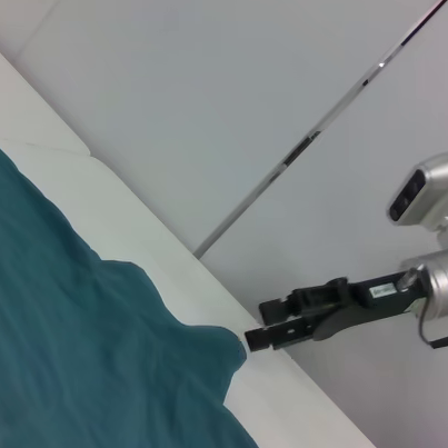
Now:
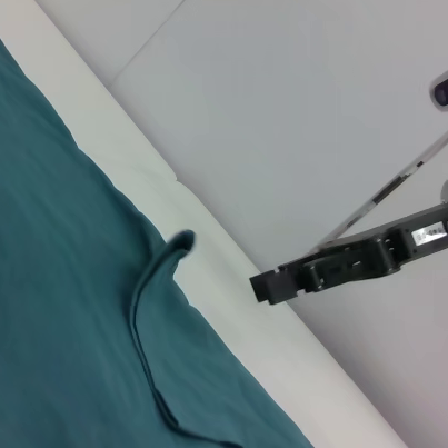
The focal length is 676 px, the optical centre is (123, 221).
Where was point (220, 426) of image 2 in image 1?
[141, 409]
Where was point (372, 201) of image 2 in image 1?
[283, 163]
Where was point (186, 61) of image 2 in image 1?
[91, 32]
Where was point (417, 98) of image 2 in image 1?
[319, 58]
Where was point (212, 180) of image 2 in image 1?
[127, 153]
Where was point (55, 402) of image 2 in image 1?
out of view
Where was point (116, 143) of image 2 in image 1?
[23, 123]
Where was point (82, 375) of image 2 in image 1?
out of view
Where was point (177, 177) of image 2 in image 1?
[91, 152]
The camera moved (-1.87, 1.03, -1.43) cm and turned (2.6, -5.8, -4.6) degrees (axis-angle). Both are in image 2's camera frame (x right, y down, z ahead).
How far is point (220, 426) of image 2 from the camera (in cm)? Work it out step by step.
Same point in image 1: (141, 409)
Lens distortion: small
Corrected for the turn = (141, 409) rotated by (-2.6, 5.8, 4.6) degrees = (194, 448)
Shift in x = 194 - 220 = -26 px
Pixels from centre = 194 - 123 = 71 px
Depth = (focal length * move right - pixels from centre * move ahead) / shift = (676 * (-1.87) - 71 * (-1.43)) / (-26) = (-1264.12 - (-101.53)) / (-26) = -1162.59 / (-26) = 44.7 cm
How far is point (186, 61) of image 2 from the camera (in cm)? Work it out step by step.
Same point in image 1: (91, 32)
Lens distortion: small
Corrected for the turn = (91, 32) rotated by (-2.6, 5.8, 4.6) degrees = (173, 65)
Shift in x = 173 - 186 = -13 px
Pixels from centre = 173 - 123 = 50 px
Depth = (focal length * move right - pixels from centre * move ahead) / shift = (676 * (-1.87) - 50 * (-1.43)) / (-13) = (-1264.12 - (-71.5)) / (-13) = -1192.62 / (-13) = 91.7 cm
